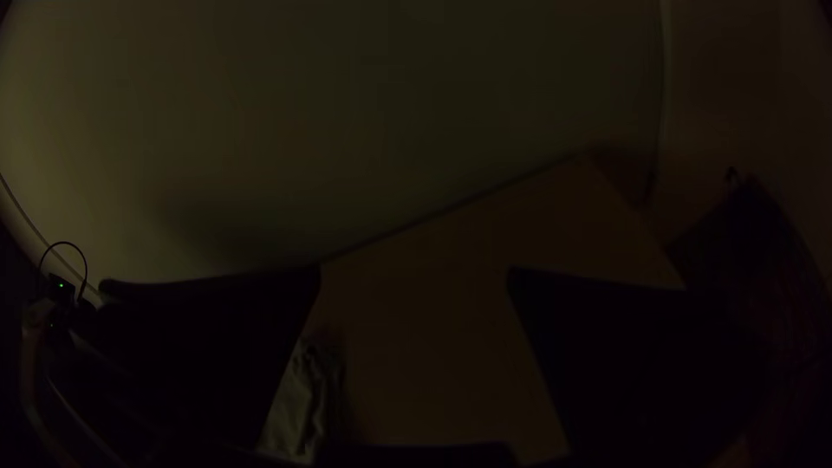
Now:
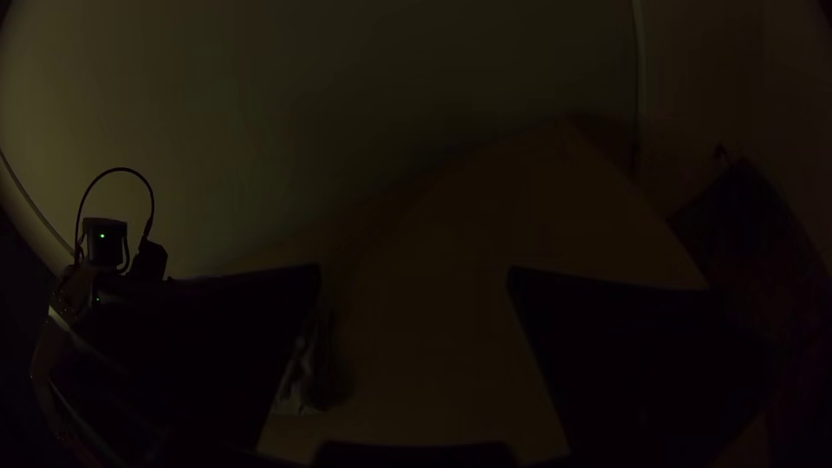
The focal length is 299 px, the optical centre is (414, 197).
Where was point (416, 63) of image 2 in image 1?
[432, 101]
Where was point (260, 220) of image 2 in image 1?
[261, 257]
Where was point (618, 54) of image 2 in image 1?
[645, 85]
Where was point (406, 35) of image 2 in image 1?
[422, 70]
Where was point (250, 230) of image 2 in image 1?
[251, 265]
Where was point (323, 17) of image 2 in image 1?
[325, 48]
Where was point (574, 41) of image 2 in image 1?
[603, 74]
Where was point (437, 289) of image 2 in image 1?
[452, 356]
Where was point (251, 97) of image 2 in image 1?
[246, 136]
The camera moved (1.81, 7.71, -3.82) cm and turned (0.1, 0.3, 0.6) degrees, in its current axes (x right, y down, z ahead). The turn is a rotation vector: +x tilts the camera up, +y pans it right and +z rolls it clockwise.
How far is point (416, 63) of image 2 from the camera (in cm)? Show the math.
Match in image 1: (432, 101)
Lens distortion: too large to triangulate
Estimated depth ~ 42.7 cm
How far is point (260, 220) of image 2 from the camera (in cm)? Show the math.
Match in image 1: (261, 257)
Lens distortion: too large to triangulate
Estimated depth ~ 58.0 cm
